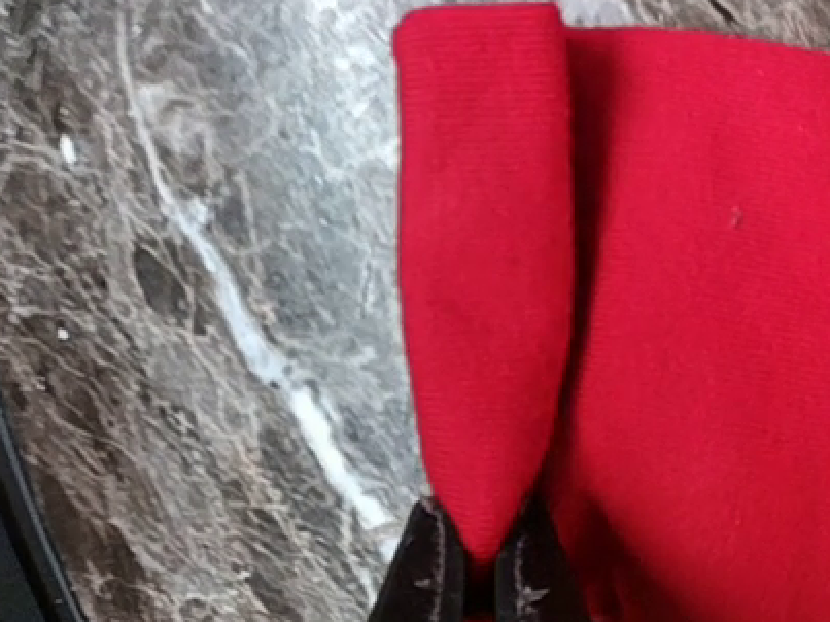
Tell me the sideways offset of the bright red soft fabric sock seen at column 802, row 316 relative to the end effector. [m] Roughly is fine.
0.04 meters right.
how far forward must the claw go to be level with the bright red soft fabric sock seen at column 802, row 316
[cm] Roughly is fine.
1 centimeter.
